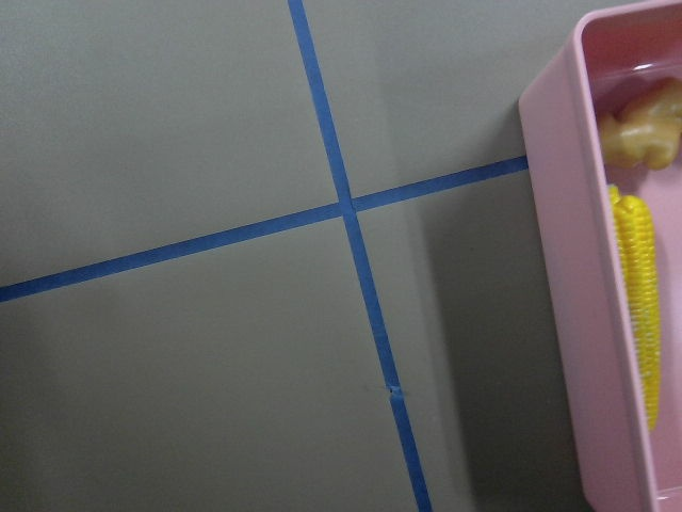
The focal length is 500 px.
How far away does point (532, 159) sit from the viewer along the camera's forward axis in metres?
0.334

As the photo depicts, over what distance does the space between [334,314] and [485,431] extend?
13.6 cm

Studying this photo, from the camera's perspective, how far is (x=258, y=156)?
1.113 feet

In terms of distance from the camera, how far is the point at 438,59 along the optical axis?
1.115ft

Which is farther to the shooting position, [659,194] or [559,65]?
[659,194]

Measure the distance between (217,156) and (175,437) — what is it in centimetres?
19.8

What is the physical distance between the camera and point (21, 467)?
1.130 feet

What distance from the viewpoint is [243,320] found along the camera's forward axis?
1.128 feet

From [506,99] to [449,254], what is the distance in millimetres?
114

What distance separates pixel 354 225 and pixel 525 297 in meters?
0.130

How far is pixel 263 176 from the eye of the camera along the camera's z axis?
340 mm

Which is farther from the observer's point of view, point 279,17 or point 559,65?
point 279,17

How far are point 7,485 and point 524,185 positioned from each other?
41.8 cm

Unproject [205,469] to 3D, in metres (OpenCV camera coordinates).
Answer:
(-0.096, 0.148, 0.348)

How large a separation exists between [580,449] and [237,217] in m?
0.289

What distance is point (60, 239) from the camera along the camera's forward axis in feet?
1.109

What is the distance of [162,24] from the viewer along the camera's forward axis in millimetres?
334

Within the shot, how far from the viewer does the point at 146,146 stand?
1.106ft

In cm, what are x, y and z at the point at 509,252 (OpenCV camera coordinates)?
(11.8, -0.5, 34.6)

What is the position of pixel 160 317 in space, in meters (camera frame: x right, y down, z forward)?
(-0.125, 0.040, 0.342)
